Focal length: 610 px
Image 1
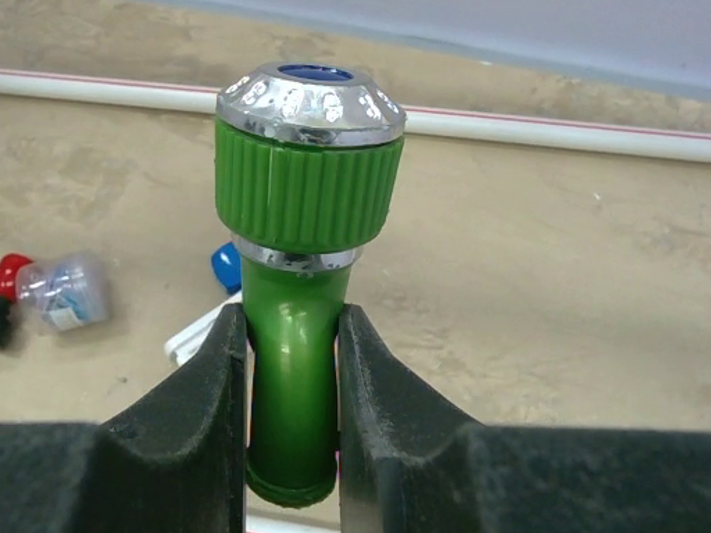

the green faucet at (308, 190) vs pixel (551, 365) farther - Pixel (551, 365).
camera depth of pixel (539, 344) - 19.3 inches.
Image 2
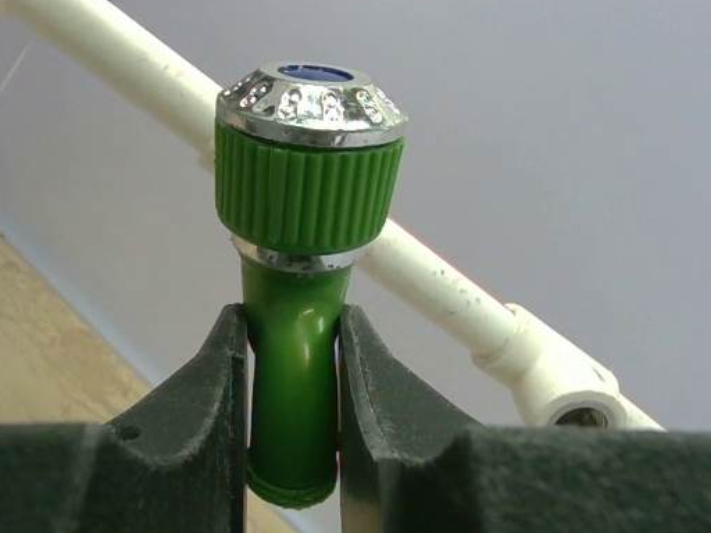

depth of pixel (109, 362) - 27.5 inches.
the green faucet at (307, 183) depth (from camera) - 4.4 inches.
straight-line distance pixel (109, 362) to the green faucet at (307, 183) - 26.2 inches.
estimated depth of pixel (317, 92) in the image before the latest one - 4.3 inches.
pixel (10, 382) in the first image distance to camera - 18.0 inches.
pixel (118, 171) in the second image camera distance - 28.5 inches.
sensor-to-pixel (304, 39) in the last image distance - 25.8 inches.
